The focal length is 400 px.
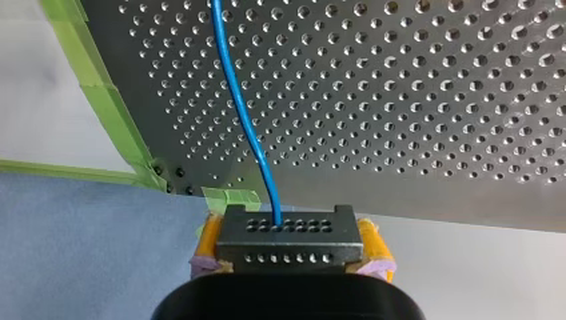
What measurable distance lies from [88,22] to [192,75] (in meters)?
0.095

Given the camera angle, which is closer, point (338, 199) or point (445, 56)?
point (445, 56)

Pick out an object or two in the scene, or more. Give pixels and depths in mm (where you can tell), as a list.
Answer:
- connector (289, 231)
- table (413, 100): 312 mm

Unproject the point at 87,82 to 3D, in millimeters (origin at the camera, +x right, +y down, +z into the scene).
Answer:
(-190, -86, 390)

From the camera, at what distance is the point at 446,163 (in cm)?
34.6

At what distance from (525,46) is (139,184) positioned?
41.2 centimetres

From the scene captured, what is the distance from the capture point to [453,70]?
286mm

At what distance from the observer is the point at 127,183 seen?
494mm

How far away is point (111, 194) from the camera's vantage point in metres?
0.612

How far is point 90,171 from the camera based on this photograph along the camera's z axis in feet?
1.653

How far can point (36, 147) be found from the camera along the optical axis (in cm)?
49.5

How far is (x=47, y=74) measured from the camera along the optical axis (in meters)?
0.396

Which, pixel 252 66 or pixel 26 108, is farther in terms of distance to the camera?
pixel 26 108

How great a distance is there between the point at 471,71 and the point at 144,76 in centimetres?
27.2

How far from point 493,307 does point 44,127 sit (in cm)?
74.4

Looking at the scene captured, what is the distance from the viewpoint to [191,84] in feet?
1.171

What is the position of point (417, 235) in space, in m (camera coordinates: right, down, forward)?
(0.220, 0.106, 0.668)

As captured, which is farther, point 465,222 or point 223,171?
point 223,171
